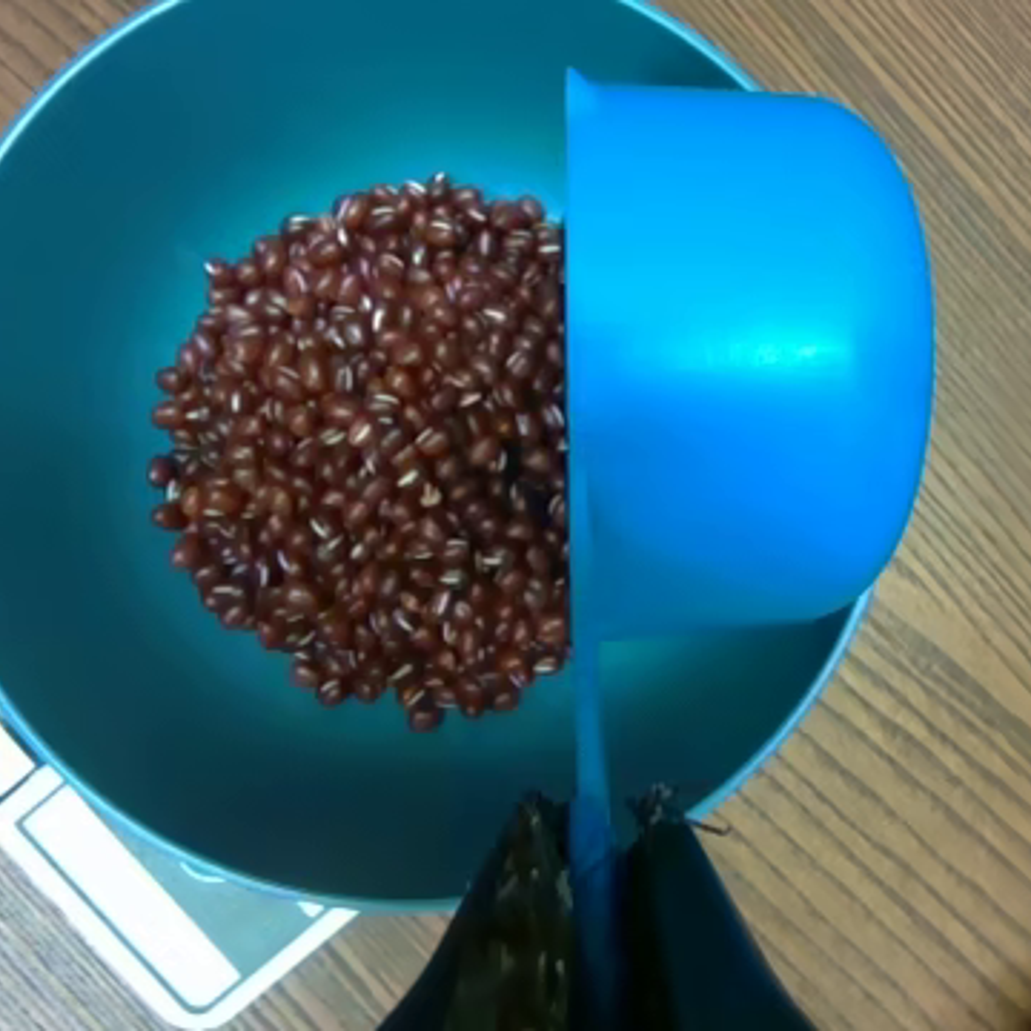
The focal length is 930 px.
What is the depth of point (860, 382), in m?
0.119
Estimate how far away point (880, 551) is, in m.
0.130
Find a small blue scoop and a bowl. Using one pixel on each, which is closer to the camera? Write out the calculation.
Small blue scoop: pixel (751, 282), depth ≈ 11.6 cm
Bowl: pixel (241, 110), depth ≈ 18.3 cm
Compare the depths: 11.6 < 18.3
Answer: small blue scoop
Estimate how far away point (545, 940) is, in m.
0.064
